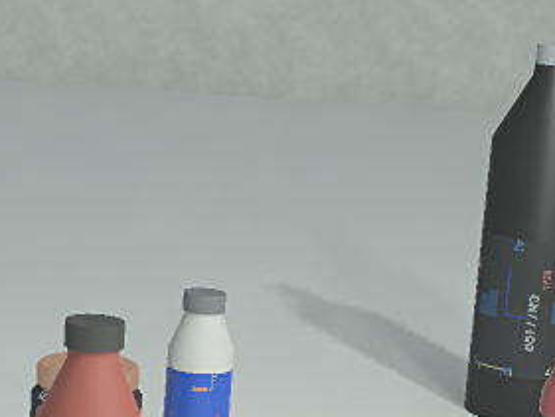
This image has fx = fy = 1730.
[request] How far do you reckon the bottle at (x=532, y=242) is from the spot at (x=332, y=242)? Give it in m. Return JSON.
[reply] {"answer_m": 0.87}
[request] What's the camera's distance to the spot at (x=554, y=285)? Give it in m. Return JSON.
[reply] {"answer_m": 1.41}
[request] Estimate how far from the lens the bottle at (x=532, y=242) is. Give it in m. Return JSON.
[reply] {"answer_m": 1.40}
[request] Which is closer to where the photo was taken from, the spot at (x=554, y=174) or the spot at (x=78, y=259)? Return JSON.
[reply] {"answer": "spot at (x=554, y=174)"}
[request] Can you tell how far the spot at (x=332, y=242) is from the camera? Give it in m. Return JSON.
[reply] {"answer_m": 2.26}
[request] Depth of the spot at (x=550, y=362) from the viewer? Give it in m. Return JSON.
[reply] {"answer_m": 1.42}
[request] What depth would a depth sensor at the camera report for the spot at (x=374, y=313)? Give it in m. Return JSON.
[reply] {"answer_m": 1.83}
